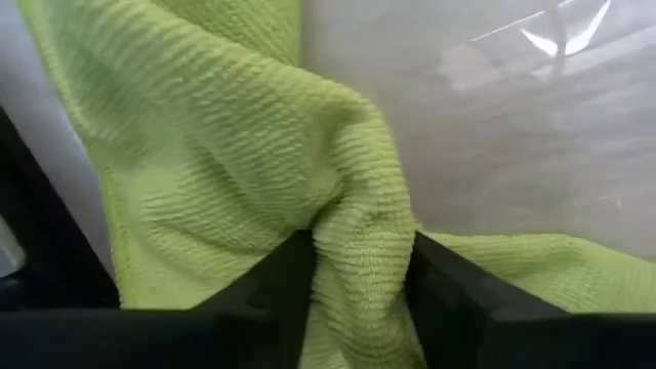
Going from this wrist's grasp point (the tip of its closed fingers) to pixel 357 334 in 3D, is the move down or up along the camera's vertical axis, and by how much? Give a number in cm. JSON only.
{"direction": "down", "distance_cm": 2.0}

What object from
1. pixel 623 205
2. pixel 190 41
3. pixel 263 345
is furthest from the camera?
pixel 623 205

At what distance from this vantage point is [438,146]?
10.7 centimetres

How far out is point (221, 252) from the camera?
0.343ft

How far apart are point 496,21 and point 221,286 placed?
4.48 inches

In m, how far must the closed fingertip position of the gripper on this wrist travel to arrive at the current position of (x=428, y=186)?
0.031

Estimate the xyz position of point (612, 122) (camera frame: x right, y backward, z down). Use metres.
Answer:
(0.083, -0.097, -0.019)

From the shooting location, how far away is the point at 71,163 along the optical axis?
0.437 ft

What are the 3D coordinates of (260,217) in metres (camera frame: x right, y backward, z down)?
(-0.021, -0.100, 0.009)

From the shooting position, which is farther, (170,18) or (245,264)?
(245,264)

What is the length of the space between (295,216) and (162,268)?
2.09 inches

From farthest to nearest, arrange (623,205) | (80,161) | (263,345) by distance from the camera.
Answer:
(80,161)
(623,205)
(263,345)

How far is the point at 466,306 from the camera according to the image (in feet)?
0.215

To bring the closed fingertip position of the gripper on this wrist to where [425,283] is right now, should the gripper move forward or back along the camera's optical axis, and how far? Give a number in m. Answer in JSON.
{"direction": "back", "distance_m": 0.025}

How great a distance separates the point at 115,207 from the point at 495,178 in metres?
0.132

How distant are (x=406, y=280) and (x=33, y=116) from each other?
153mm

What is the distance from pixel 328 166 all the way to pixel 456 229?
0.182 ft

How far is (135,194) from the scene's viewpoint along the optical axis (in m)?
0.104

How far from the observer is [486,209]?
11.2cm

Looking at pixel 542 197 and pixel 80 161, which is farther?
pixel 80 161

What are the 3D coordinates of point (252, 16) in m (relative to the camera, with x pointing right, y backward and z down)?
(-0.022, -0.095, -0.049)

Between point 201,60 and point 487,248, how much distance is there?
0.307ft

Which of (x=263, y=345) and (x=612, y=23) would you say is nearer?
(x=263, y=345)

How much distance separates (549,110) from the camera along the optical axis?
0.322ft

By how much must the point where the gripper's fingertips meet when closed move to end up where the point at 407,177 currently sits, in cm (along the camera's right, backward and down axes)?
(1.6, -0.3, -2.2)

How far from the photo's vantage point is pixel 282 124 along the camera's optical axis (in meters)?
0.083

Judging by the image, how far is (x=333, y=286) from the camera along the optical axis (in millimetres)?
91
